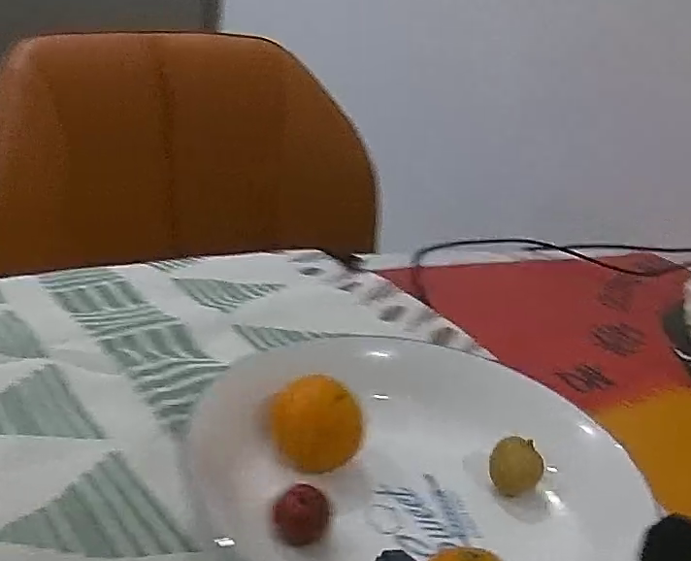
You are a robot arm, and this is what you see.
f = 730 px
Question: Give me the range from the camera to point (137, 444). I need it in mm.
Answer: 315 mm

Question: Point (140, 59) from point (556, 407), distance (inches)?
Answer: 24.1 in

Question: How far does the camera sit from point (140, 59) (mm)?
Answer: 766 mm

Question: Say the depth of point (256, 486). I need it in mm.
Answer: 290 mm

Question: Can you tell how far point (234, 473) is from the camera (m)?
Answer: 0.283 m

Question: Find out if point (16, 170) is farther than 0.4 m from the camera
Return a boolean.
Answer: true

